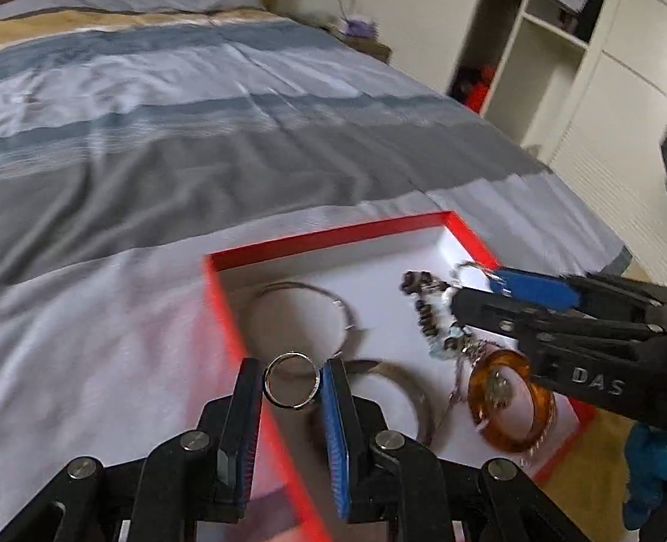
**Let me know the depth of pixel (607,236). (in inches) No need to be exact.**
19 inches, roughly.

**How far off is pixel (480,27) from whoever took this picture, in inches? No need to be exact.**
I'd say 48 inches.

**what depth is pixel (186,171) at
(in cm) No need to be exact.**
Close to 31 centimeters.

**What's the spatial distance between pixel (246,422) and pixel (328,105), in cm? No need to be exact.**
My estimate is 51 centimeters.

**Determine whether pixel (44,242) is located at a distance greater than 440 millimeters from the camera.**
no

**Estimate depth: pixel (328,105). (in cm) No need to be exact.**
That's 50 centimeters.

